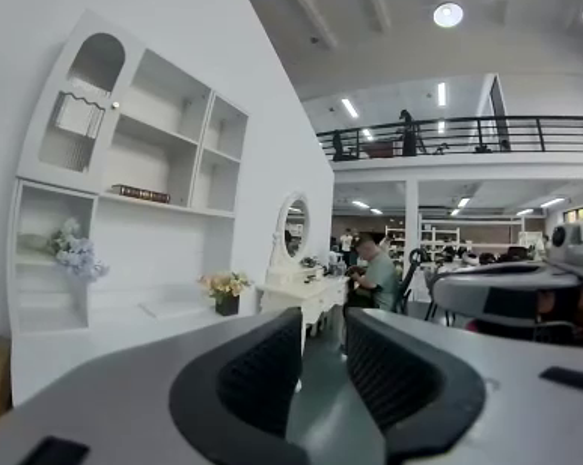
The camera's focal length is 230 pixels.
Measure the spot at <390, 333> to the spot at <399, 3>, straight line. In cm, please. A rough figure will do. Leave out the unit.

601

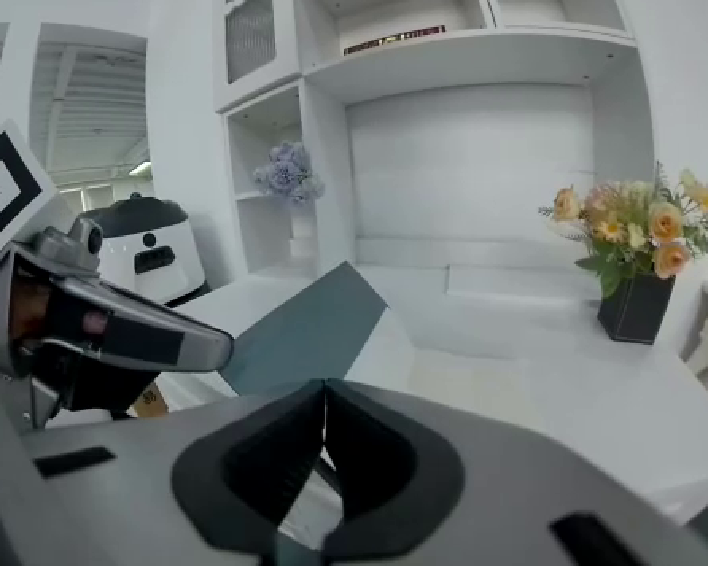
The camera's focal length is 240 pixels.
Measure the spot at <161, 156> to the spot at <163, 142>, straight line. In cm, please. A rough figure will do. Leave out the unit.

9

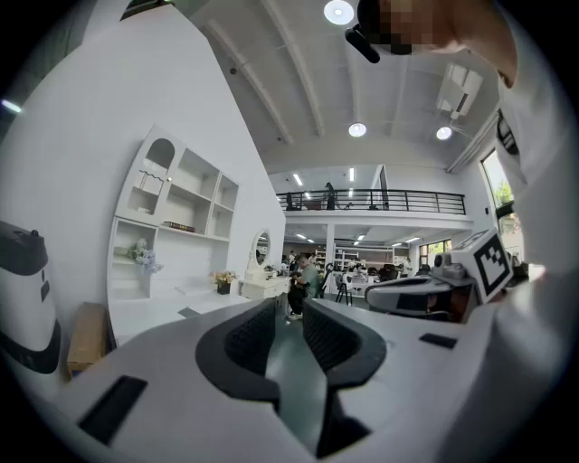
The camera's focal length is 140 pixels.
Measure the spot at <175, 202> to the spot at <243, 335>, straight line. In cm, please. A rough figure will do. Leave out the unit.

141

